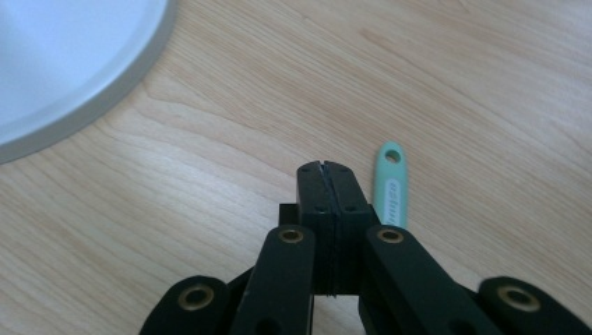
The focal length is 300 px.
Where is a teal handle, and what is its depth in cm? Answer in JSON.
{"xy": [388, 200], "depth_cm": 13.5}
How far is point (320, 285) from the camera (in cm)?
8.0
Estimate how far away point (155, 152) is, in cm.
14.4
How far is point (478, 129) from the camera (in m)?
0.157
